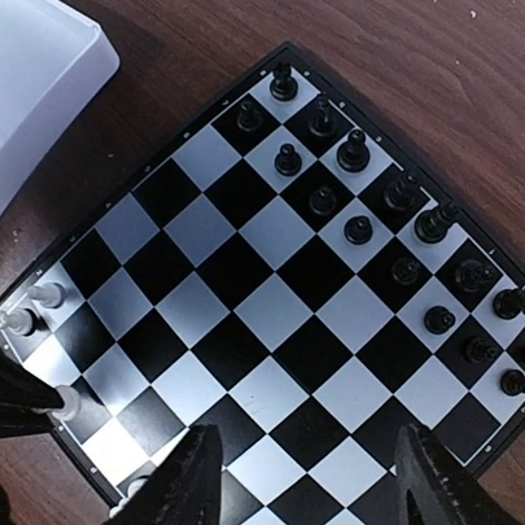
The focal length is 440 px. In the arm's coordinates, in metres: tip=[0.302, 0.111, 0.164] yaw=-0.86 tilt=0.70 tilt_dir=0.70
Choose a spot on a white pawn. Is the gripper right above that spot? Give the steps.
White pawn: pixel (49, 294)
Spot straight below the gripper: (306, 389)
Error right in the picture ≈ -0.154 m
Error up in the picture ≈ 0.048 m
Picture right, in the arm's axes = (cos(yaw), sin(yaw)) = (cos(-0.86), sin(-0.86)) = (0.652, -0.758)
Picture up, in the arm's axes = (-sin(yaw), cos(yaw)) = (0.758, 0.652)
Move = error right × picture right + error up × picture up = -0.154 × (0.652, -0.758) + 0.048 × (0.758, 0.652) = (-0.064, 0.148) m
Target = tip + move = (0.302, 0.111) + (-0.064, 0.148) = (0.238, 0.259) m
Length of the move = √((-0.064)² + 0.148²) = 0.161 m
Lined up (within 0.02 m)? 0.161 ≥ 0.02, so no
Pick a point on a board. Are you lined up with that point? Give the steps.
Board: pixel (224, 305)
Spot straight below the gripper: (306, 389)
Error right in the picture ≈ -0.044 m
Error up in the picture ≈ 0.047 m
Picture right, in the arm's axes = (cos(yaw), sin(yaw)) = (cos(-0.86), sin(-0.86)) = (0.652, -0.758)
Picture up, in the arm's axes = (-sin(yaw), cos(yaw)) = (0.758, 0.652)
Move = error right × picture right + error up × picture up = -0.044 × (0.652, -0.758) + 0.047 × (0.758, 0.652) = (0.007, 0.064) m
Target = tip + move = (0.302, 0.111) + (0.007, 0.064) = (0.309, 0.175) m
Length of the move = √(0.007² + 0.064²) = 0.064 m
Lined up (within 0.02 m)? 0.064 ≥ 0.02, so no
